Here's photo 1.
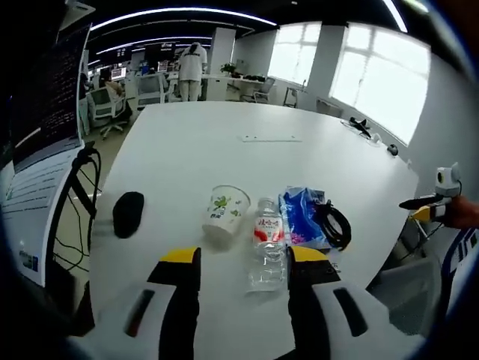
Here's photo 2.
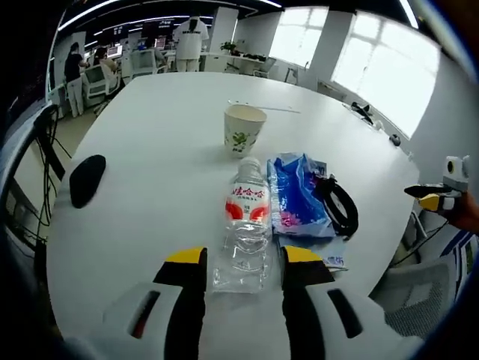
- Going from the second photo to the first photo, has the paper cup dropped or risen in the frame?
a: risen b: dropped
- b
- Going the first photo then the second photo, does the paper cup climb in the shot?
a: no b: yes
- b
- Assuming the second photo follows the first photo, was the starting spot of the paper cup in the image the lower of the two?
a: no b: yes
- b
